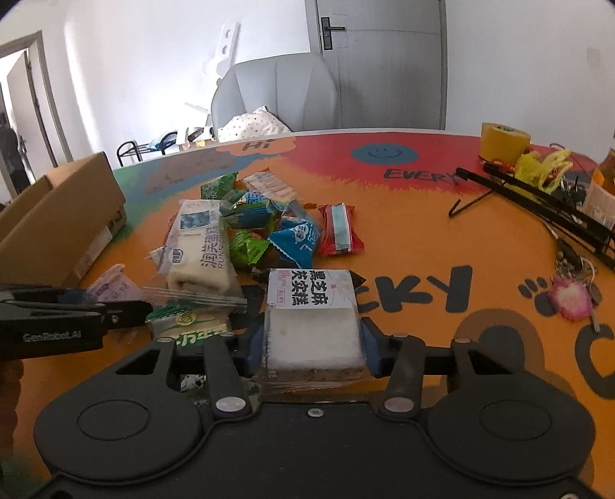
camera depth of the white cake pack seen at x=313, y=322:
5 inches
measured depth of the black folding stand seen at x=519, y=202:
10 inches
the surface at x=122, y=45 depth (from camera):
56 inches
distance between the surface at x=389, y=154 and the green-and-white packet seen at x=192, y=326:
14 inches
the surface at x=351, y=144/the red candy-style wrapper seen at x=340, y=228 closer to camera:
the red candy-style wrapper seen at x=340, y=228
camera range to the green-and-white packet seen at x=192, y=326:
6 inches
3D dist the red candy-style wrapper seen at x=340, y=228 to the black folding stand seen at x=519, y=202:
8 inches
